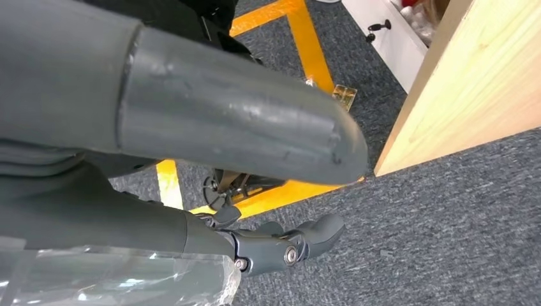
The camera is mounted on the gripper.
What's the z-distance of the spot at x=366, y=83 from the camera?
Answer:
70 cm.
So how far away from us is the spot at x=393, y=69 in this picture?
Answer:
68 cm.
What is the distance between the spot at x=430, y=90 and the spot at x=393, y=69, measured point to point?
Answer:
51 cm.
